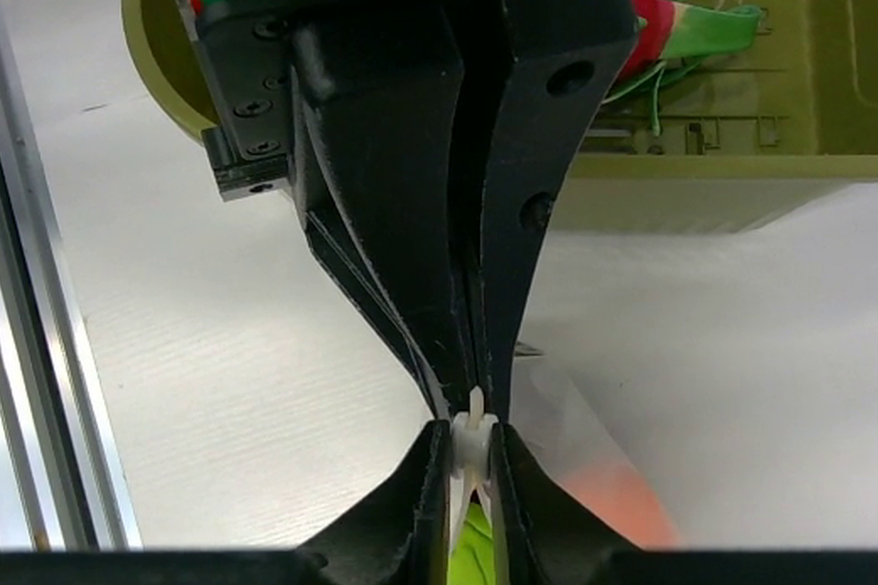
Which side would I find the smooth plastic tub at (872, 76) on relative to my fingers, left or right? Right
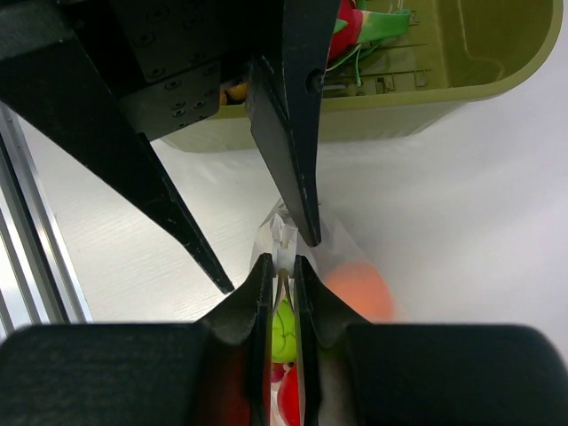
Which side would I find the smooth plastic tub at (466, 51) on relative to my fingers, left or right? Right
